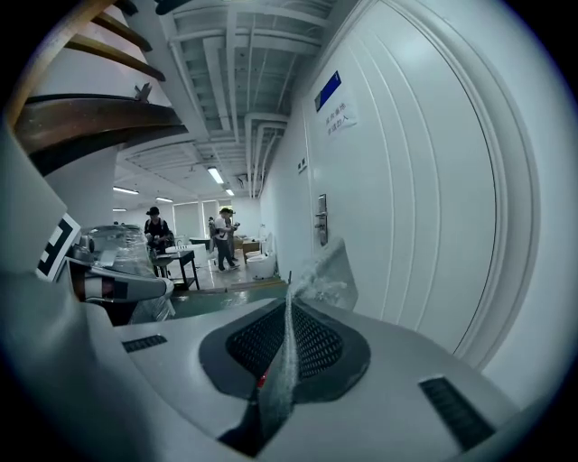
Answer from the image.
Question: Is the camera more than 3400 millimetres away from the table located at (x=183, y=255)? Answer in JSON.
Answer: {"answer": false}

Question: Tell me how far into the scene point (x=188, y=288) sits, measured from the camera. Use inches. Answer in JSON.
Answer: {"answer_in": 72.0}

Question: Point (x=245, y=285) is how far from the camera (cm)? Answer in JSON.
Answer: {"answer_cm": 232.1}

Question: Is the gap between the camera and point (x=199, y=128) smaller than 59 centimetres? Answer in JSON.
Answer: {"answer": false}

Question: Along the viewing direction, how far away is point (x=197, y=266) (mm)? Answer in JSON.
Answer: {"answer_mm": 3809}

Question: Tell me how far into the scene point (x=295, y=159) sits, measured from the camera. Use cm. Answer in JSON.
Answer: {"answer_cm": 129.0}

